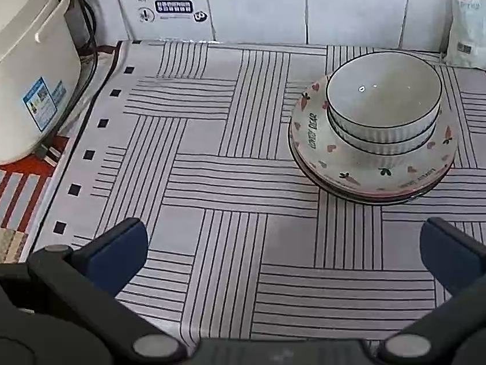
What's the camera depth reading for the white bowl near (384,97), in cm?
~44.1 centimetres

Determine whether the white bowl near (384,97) is narrower than 20 centimetres. Reply YES or NO.
YES

Find the distance between the plastic packet near (483,16) and the camera. I need it in cm.
~55.5 centimetres

